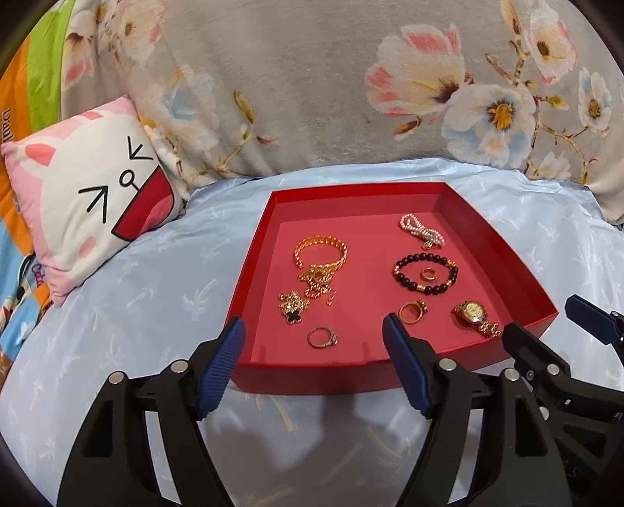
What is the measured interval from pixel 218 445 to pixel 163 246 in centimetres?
30.3

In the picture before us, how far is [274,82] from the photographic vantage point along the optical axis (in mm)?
328

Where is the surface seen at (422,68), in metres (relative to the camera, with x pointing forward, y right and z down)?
(0.272, 0.179, -0.299)

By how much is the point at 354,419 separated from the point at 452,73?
1.553 feet

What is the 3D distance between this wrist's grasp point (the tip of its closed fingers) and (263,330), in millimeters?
80

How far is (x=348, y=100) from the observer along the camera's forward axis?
343 mm

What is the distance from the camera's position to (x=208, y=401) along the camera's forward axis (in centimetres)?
6.5

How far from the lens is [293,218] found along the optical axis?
1.080 ft

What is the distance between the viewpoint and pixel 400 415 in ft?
0.400

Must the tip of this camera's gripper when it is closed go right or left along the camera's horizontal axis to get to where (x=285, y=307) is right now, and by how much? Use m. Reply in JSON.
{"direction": "left", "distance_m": 0.023}

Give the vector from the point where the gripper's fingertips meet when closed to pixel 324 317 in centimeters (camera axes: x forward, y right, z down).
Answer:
(6.9, 1.0, 2.0)

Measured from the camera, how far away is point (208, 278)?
0.255 metres

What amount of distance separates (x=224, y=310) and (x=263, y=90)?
1.171ft

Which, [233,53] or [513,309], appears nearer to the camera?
[513,309]

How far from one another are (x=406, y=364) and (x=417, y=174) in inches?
15.03

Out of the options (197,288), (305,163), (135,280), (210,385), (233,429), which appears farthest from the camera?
(305,163)

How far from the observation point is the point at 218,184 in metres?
0.465

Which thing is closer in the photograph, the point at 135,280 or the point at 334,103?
the point at 135,280

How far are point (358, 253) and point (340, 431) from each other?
0.185m

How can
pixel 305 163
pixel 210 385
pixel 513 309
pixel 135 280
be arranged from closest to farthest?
1. pixel 210 385
2. pixel 513 309
3. pixel 135 280
4. pixel 305 163

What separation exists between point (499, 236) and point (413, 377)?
0.194 m

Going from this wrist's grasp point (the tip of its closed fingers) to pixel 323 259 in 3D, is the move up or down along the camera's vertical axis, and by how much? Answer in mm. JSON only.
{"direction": "up", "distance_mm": 28}

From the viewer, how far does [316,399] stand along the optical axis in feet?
0.461

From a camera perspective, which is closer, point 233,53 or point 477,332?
point 477,332

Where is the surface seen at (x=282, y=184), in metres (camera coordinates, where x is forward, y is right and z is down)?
(0.418, -0.054, -0.123)

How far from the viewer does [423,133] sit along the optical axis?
1.190 feet

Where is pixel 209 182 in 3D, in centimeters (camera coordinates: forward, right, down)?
(47.9, -22.7, -15.6)
